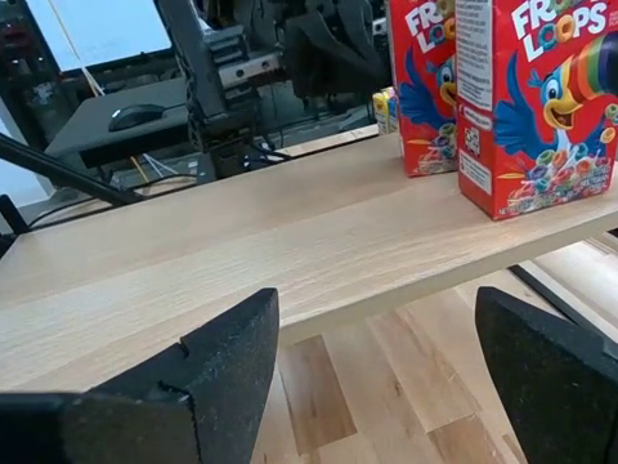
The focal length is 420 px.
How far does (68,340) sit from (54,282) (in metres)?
0.07

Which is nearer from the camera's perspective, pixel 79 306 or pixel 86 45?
pixel 79 306

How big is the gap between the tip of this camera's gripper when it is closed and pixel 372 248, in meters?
0.12

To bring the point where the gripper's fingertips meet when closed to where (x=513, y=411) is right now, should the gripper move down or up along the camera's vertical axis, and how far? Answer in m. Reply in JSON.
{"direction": "down", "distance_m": 0.019}

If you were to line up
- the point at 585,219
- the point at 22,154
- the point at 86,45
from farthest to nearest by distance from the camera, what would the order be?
the point at 86,45, the point at 22,154, the point at 585,219

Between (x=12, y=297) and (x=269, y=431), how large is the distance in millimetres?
190

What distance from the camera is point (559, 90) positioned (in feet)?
0.61

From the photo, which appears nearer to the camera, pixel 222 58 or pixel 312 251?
pixel 312 251

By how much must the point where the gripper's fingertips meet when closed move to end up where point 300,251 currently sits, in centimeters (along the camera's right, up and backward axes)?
(-2.4, 0.8, -12.7)

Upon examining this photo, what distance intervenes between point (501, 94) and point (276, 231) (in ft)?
0.48

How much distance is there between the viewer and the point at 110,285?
24.9 centimetres

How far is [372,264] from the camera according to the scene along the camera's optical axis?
211 mm

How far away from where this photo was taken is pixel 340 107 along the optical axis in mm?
3622

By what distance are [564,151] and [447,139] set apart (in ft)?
0.27

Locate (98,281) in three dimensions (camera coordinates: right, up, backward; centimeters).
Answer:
(-12.3, -2.9, -25.5)

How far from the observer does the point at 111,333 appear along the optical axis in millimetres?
210

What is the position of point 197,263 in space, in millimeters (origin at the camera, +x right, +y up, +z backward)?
(-64, -18, -249)

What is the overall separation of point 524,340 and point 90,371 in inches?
7.13

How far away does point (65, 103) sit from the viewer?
3328 millimetres

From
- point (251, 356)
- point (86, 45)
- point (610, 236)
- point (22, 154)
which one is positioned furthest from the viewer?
point (86, 45)

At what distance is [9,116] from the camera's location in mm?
3216

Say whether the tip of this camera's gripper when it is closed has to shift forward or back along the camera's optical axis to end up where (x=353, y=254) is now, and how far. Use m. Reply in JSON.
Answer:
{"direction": "forward", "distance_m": 0.115}

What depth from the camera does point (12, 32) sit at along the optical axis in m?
3.08

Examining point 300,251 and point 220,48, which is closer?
point 300,251

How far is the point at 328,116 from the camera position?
3615 mm

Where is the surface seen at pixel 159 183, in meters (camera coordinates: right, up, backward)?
(-0.282, 0.092, -0.818)

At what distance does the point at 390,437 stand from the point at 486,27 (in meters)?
0.26
